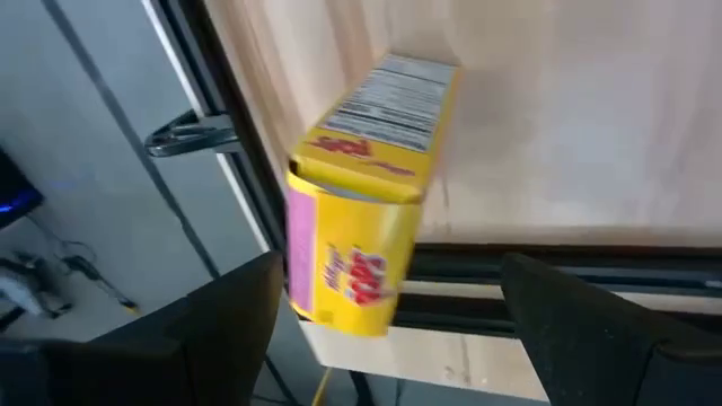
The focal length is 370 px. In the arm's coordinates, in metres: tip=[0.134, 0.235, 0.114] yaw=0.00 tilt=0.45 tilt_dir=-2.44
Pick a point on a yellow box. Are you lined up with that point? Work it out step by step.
Yellow box: at (367, 214)
Going straight down, the gripper lands at: (403, 254)
Error right in the image: about -0.011 m
Error up in the image: about 0.015 m
Image right, in the arm's axes = (cos(yaw), sin(yaw)) = (cos(0.00), sin(0.00)) = (1.000, 0.000)
Image up, in the arm's axes = (-sin(yaw), cos(yaw)) = (0.000, 1.000)
Move = error right * image right + error up * image up = -0.011 * (1.000, 0.000) + 0.015 * (0.000, 1.000) = (-0.011, 0.015) m
Goal = tip + move = (0.134, 0.235) + (-0.011, 0.015) = (0.123, 0.250) m
Distance to move = sqrt((-0.011)^2 + 0.015^2) = 0.019 m
Lined up (within 0.02 m)? 0.019 < 0.02, so yes
